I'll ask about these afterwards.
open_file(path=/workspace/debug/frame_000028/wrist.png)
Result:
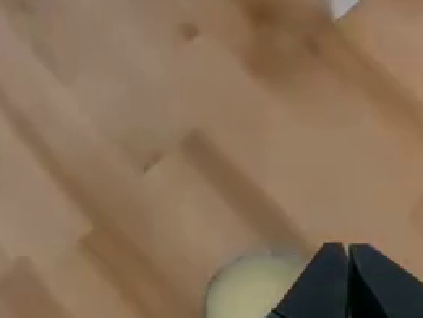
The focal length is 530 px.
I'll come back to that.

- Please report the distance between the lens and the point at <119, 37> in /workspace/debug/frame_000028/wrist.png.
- 35.8 centimeters
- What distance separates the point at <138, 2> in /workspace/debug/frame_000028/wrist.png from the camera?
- 36.1 centimeters
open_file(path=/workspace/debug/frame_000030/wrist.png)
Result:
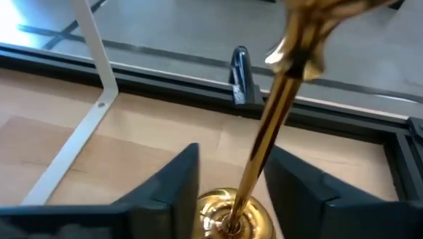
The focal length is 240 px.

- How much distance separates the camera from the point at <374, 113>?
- 22.1 centimeters
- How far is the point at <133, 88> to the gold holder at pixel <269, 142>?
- 19.4 centimeters
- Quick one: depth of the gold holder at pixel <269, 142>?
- 7.2 centimeters
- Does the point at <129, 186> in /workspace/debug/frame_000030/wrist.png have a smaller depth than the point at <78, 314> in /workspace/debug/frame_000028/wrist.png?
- yep
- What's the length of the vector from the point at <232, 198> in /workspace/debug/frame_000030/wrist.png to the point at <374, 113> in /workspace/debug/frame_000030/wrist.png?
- 16.1 centimeters
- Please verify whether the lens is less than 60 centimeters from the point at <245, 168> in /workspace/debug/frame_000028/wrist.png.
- yep
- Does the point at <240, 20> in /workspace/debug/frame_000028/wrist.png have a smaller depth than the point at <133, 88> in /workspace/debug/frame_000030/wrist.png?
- nope
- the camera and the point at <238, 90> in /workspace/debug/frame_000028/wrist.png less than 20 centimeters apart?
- nope
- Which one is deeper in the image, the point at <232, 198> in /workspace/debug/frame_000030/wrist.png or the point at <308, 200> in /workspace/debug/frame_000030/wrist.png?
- the point at <232, 198> in /workspace/debug/frame_000030/wrist.png
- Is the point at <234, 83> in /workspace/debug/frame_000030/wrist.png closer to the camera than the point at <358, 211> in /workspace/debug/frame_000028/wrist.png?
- yep
